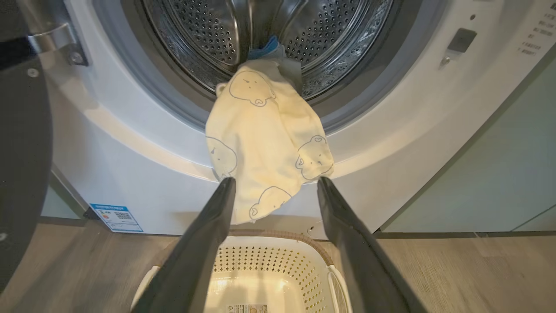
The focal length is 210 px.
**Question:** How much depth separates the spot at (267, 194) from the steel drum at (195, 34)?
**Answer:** 25.5 centimeters.

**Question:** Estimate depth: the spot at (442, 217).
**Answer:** 47.2 centimeters.

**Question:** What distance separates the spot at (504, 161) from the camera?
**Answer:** 34.2 centimeters.

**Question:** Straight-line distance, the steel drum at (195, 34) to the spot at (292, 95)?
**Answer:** 37.2 centimeters.

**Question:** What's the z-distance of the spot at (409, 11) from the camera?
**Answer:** 22.0 centimeters.

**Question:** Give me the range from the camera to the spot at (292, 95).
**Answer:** 33.5 centimeters.

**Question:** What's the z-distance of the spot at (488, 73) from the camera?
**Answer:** 22.9 centimeters.

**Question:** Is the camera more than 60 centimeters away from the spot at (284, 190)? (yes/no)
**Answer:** No.

